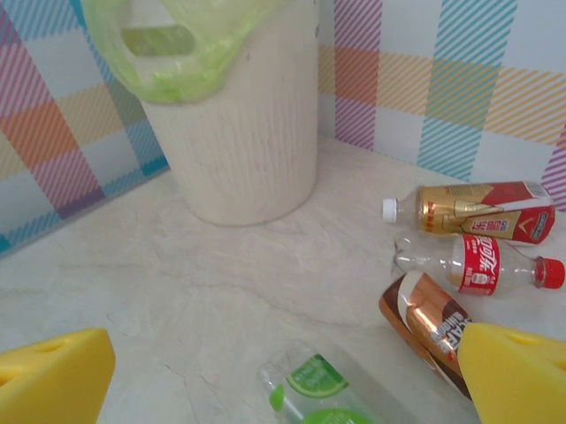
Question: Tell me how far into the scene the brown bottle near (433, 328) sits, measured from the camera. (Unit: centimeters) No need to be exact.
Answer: Around 29 centimeters

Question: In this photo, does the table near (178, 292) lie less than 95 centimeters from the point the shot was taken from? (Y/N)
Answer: Y

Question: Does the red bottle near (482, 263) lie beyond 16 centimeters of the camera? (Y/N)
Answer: Y

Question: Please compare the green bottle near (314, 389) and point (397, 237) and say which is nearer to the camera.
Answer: The green bottle near (314, 389)

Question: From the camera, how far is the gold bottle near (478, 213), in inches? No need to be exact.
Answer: Around 15 inches

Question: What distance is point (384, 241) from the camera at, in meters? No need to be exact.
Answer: Around 0.45 meters

